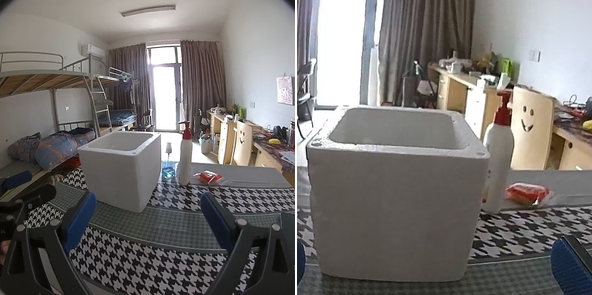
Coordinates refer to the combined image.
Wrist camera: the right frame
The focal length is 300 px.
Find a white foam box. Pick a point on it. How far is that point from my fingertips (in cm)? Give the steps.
Where the fingertips would meet: pixel (425, 229), depth ≈ 13.1 cm
White foam box: pixel (396, 201), depth ≈ 27.2 cm
Forward = object depth - fingertip depth = 27.2 - 13.1 = 14.1 cm
Right of the fingertips ≈ -2.7 cm
Down from the fingertips ≈ 1.1 cm
Straight-line distance = √(forward² + right² + down²) = √(14.1² + (-2.7)² + 1.1²) = 14.4 cm
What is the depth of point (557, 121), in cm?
119.3
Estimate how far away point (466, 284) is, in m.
0.320
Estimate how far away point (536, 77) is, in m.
2.224
